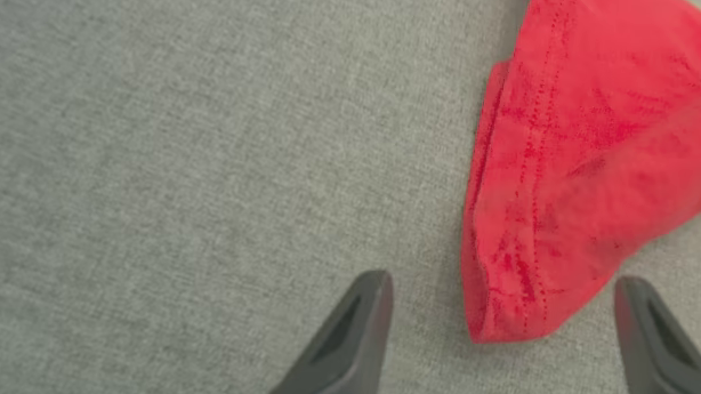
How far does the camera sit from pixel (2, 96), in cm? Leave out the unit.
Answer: 16.1
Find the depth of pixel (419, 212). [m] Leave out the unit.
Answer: 0.169
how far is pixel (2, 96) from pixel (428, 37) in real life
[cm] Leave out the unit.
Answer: 12.6
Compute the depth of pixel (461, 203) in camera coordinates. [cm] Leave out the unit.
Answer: 17.4
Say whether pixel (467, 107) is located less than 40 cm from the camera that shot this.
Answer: yes
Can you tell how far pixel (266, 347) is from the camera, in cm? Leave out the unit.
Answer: 14.4
